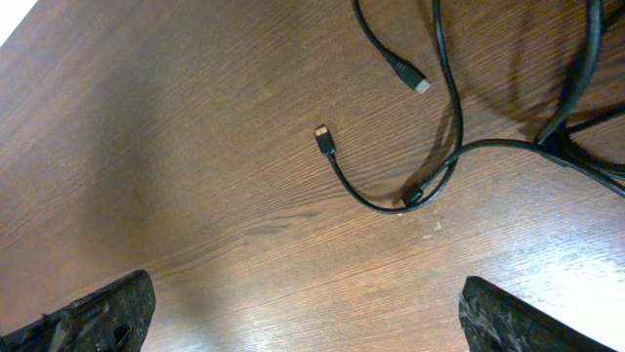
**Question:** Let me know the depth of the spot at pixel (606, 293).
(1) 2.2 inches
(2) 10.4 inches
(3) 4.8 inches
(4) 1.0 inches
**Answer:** (2) 10.4 inches

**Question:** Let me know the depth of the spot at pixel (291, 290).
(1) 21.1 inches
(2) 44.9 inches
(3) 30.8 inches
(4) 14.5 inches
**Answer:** (4) 14.5 inches

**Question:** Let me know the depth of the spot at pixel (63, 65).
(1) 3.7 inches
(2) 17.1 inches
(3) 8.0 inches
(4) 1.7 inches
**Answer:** (2) 17.1 inches

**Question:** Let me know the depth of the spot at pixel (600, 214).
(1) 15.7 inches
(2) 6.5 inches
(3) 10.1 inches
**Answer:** (3) 10.1 inches

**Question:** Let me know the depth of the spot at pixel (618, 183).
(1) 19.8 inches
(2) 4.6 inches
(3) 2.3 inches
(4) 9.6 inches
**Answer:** (4) 9.6 inches

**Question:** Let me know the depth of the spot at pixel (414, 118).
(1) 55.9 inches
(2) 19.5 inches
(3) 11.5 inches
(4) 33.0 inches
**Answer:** (3) 11.5 inches

